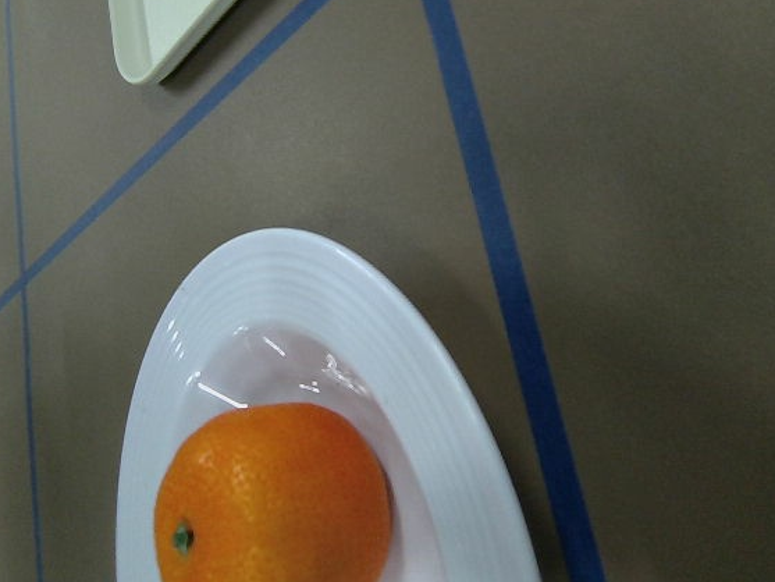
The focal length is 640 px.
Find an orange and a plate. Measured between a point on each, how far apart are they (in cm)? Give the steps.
Orange: at (274, 500), depth ≈ 16.9 cm
Plate: at (284, 316), depth ≈ 21.0 cm
Gap in the image plane ≈ 4.5 cm
Depth gap = 21.0 − 16.9 = 4.1 cm
Total distance = √(gap in the image plane² + depth gap²) = √(4.5² + 4.1²) = 6.1 cm
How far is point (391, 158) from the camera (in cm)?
21.9
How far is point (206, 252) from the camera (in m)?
0.30
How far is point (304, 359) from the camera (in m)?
0.21
